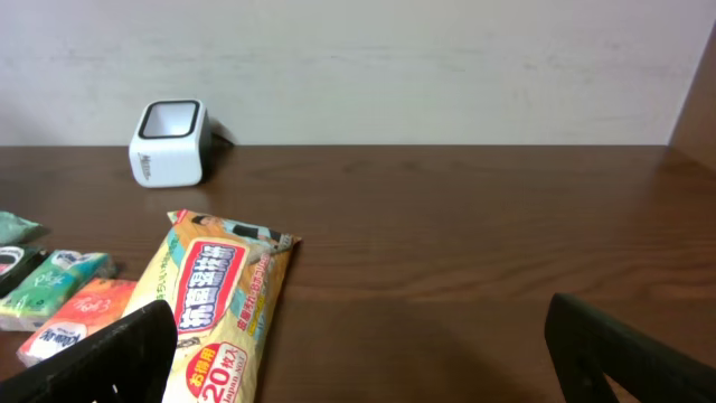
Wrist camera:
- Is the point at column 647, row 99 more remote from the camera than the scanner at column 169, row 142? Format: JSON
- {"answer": true}
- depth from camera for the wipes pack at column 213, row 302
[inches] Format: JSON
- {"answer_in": 9.9}
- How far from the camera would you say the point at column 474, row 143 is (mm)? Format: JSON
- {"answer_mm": 613}
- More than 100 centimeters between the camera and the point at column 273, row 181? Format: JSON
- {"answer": false}
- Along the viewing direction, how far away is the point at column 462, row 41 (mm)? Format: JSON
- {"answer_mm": 532}
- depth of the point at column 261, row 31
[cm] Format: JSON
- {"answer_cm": 52.3}
